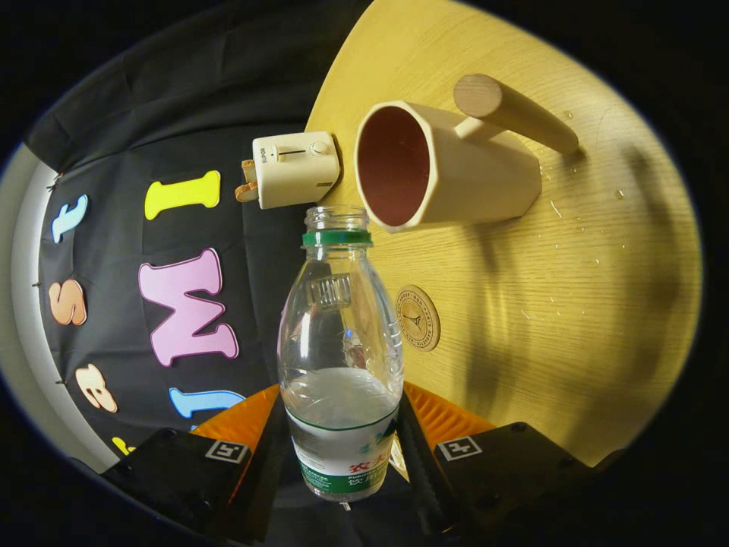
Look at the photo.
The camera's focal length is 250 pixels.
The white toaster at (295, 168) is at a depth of 15 in.
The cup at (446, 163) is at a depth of 3 in.
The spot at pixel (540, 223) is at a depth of 5 in.
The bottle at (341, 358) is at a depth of 4 in.
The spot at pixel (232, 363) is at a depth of 23 in.
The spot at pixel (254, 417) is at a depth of 4 in.
